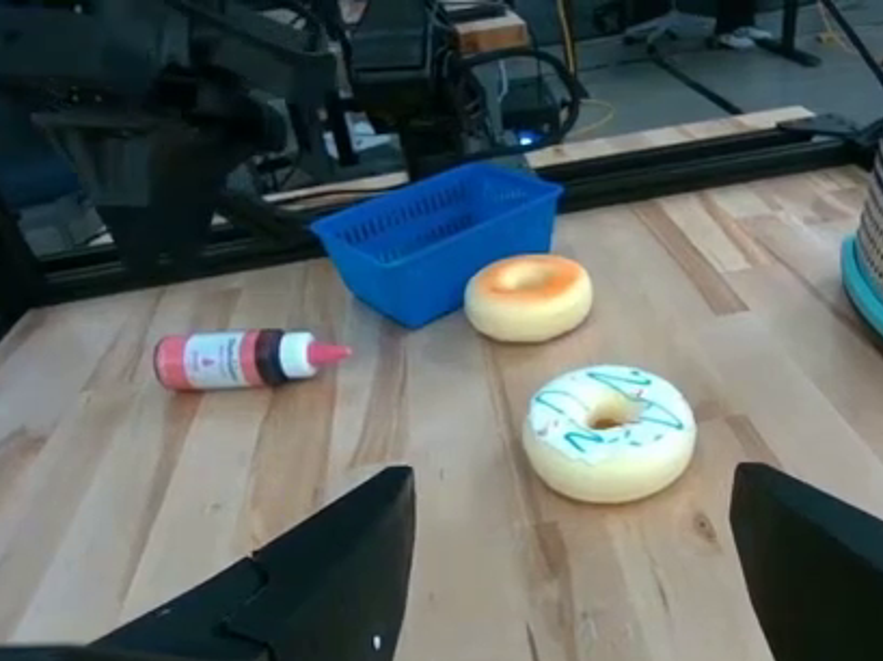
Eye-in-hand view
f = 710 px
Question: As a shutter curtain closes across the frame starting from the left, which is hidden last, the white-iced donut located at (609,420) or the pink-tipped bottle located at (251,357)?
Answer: the white-iced donut

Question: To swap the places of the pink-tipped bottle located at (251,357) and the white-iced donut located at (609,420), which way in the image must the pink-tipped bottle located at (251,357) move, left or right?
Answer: right

